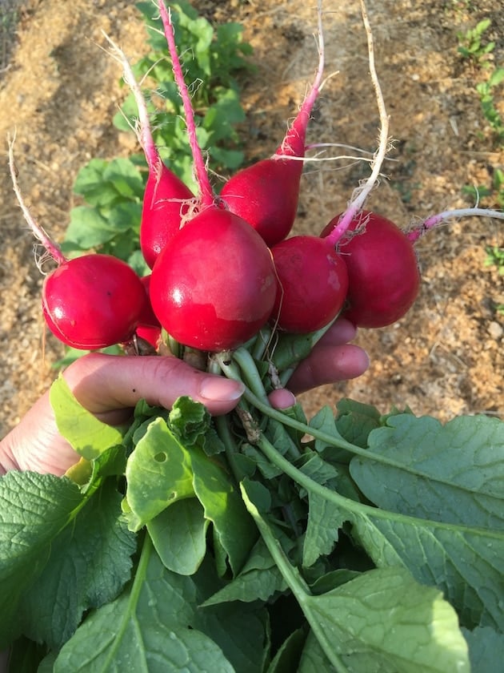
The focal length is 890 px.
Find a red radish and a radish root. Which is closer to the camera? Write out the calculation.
Red radish: pixel (210, 262), depth ≈ 30.2 cm
Radish root: pixel (30, 219), depth ≈ 35.2 cm
Comparison: 30.2 < 35.2
Answer: red radish
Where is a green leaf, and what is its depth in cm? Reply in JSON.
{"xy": [80, 570], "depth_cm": 30.8}
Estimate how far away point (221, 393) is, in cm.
32.1
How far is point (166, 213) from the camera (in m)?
0.35
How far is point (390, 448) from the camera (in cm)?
32.7
